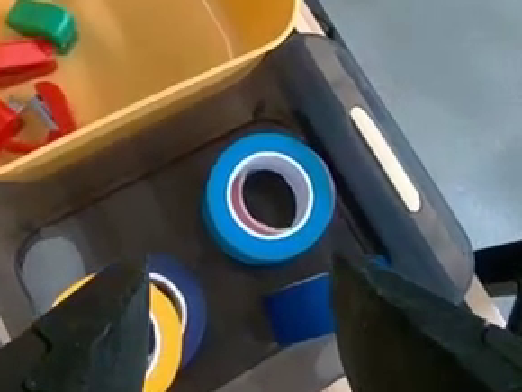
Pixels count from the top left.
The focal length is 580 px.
(1) Pushing the yellow tape roll located at (164,364) away from the blue tape roll located at (267,151): right or left, camera view?
Solution: left
(2) Which way should the wrist camera pan, right or left, to bring the yellow tape roll located at (164,364) to the middle of the image?
Solution: left
